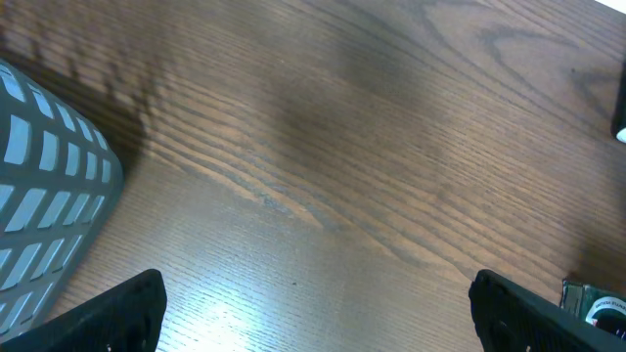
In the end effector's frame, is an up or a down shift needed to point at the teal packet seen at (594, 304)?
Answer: Move down.
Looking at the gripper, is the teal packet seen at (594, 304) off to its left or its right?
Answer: Should be right.
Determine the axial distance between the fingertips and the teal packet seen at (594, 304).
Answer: Approximately 13.0 cm.
